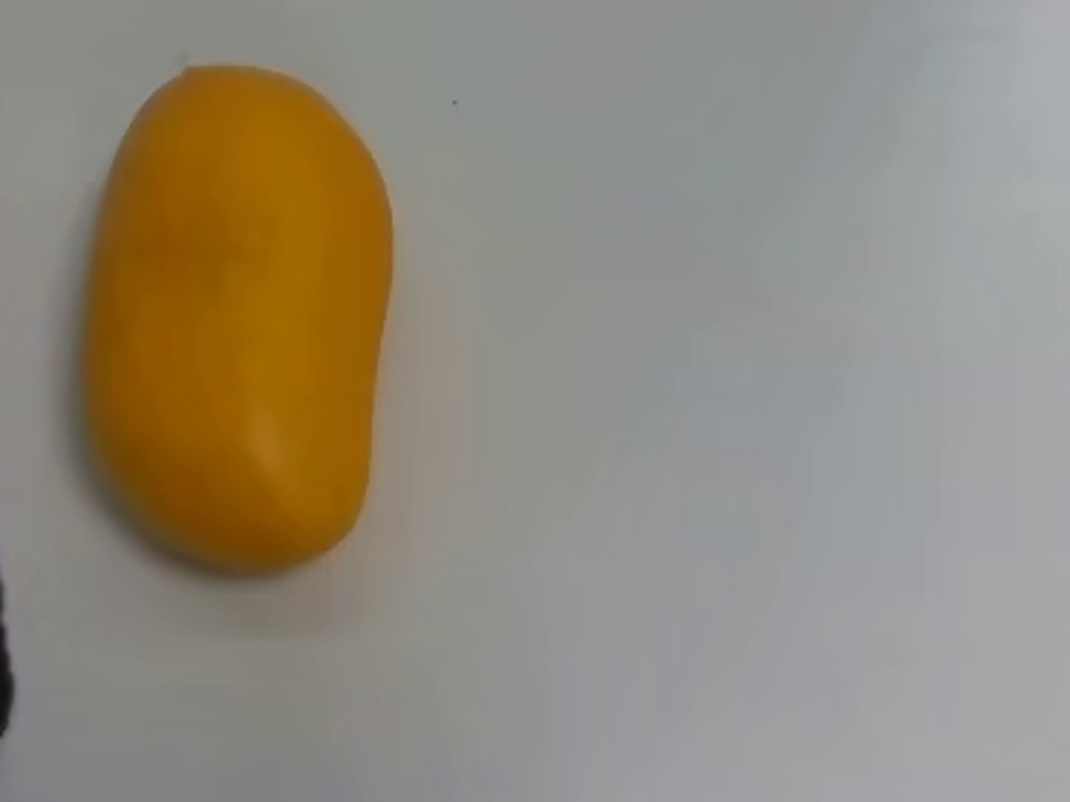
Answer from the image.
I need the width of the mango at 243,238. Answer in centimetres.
6.4 centimetres

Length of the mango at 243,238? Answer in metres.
0.114 metres

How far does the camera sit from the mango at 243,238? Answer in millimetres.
374 millimetres

